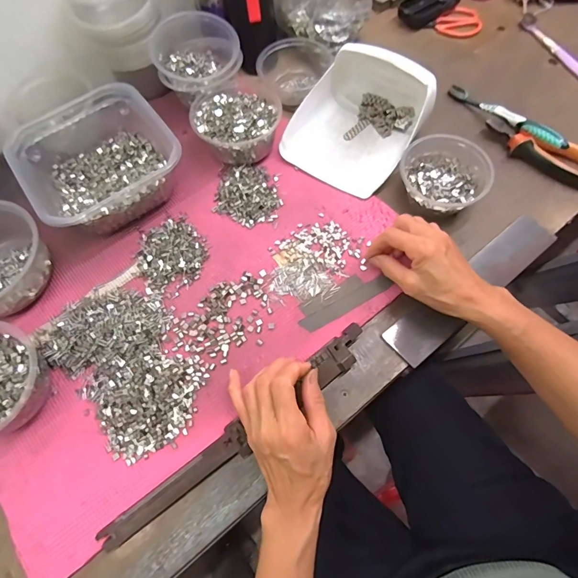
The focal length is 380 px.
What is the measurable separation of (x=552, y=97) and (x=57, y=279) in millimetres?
739

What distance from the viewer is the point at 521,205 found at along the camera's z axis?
1.638 ft

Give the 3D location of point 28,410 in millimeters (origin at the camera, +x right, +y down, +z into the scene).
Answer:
(-256, 119, 376)

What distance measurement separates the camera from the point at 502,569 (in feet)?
1.330

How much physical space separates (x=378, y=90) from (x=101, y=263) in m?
0.446

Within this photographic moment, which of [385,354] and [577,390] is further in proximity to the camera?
[385,354]

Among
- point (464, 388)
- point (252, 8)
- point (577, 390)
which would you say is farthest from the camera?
point (464, 388)

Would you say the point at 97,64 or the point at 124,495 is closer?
the point at 124,495

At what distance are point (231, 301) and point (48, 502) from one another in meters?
0.261

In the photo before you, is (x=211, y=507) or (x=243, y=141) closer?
(x=211, y=507)

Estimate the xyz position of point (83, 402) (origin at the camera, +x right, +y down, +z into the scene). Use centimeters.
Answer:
(-21.7, 11.9, 40.3)

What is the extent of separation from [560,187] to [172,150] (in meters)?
0.489

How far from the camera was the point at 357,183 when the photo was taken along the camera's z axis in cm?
50.4

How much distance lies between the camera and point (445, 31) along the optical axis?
628 millimetres

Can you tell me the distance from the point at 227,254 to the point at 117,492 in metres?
0.272

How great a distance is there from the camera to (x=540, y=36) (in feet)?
1.991

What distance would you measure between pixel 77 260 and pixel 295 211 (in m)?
0.278

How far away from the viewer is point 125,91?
48.5 centimetres

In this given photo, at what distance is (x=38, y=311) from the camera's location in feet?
1.478

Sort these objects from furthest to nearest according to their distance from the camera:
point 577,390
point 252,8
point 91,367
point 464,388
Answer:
point 464,388 > point 252,8 > point 91,367 > point 577,390

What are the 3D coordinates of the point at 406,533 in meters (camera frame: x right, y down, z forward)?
(0.162, 0.336, 0.526)

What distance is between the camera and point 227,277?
0.452 m

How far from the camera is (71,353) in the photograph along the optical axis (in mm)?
415
